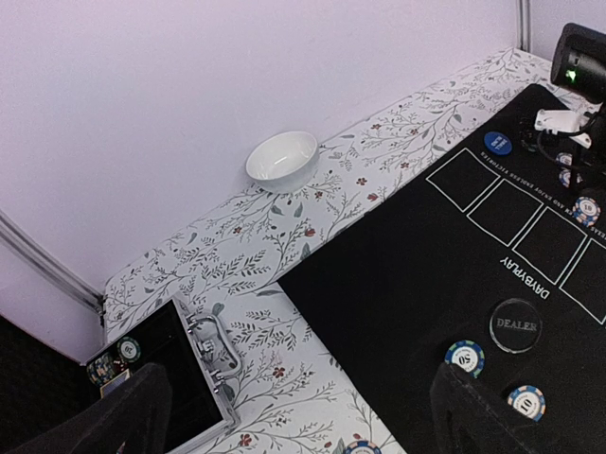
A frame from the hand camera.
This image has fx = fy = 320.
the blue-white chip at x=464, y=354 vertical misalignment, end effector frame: down 14.5 cm
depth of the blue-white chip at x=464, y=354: 27.0 cm
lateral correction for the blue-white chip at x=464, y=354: right
